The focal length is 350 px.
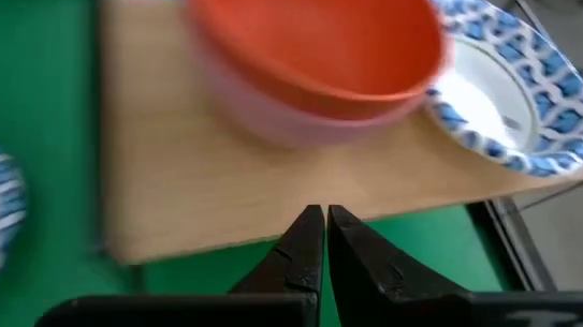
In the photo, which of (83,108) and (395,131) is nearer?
(395,131)

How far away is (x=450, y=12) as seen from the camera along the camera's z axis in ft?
1.045

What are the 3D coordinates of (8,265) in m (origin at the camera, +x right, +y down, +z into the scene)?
(-0.233, 0.084, 0.290)

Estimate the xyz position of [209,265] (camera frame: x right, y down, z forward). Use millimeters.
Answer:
(-77, 96, 333)

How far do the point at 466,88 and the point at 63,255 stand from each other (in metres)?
0.391

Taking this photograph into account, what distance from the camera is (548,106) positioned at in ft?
1.013

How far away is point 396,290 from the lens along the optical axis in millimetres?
60

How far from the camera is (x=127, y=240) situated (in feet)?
0.604

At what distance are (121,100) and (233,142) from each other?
0.241 ft

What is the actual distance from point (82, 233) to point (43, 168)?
7.5cm

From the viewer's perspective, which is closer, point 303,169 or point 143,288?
point 303,169

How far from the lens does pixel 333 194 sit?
0.232 m

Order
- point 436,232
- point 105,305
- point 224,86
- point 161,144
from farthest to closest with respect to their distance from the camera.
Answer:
point 436,232
point 161,144
point 224,86
point 105,305

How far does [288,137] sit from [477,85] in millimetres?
232

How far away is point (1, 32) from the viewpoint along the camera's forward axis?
38.0 cm

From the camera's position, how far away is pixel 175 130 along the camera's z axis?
221 millimetres

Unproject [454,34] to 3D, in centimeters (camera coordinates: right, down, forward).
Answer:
(15.6, -12.3, 33.0)

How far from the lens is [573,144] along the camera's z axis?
0.871 ft

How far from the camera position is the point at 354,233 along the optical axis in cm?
8.5

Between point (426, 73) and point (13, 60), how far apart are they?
41.2 cm

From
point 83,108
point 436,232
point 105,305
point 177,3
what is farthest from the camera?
point 436,232

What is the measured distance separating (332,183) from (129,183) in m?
0.124
